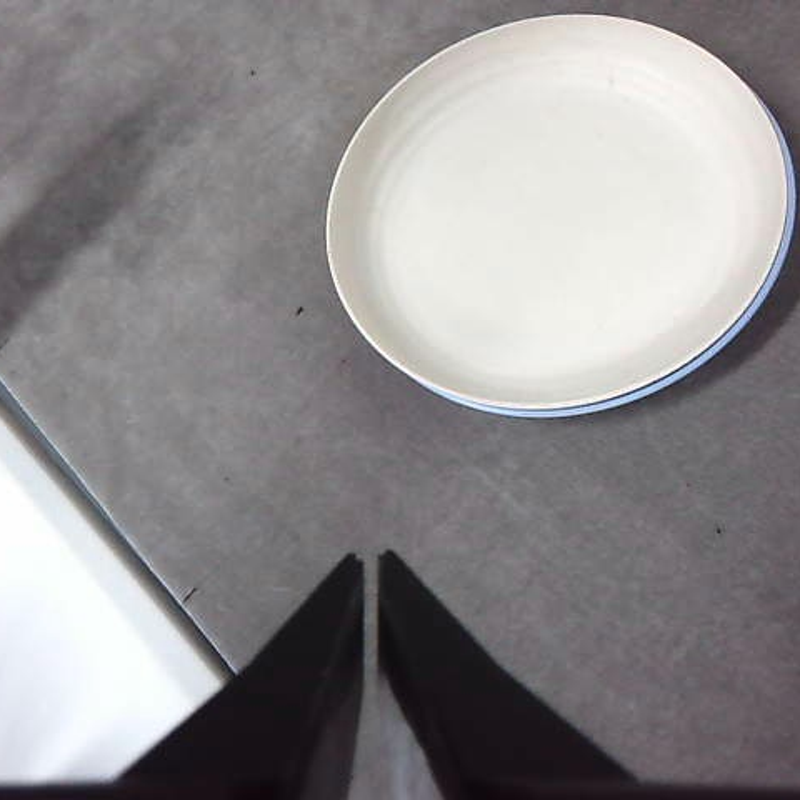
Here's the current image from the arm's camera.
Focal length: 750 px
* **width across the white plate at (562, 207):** 200 mm
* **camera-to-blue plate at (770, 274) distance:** 301 mm
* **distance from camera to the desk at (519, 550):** 327 mm
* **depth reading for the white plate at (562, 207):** 368 mm
